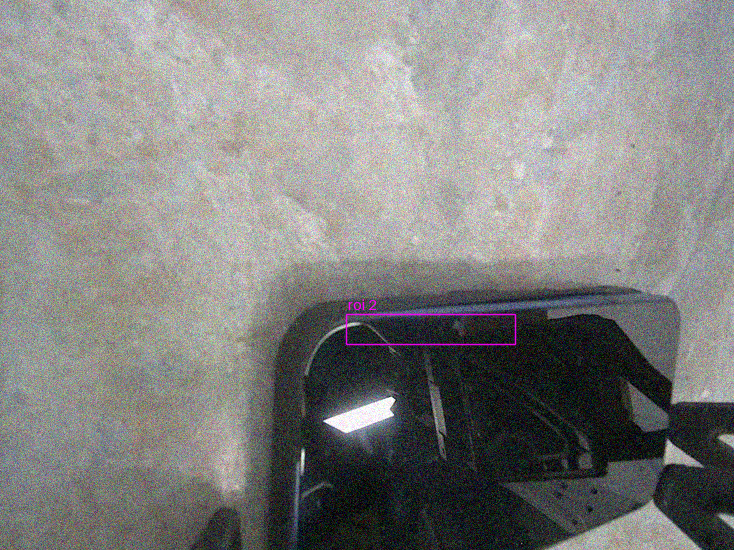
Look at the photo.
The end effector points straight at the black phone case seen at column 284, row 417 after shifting 0.3 in left and 0.8 in up.
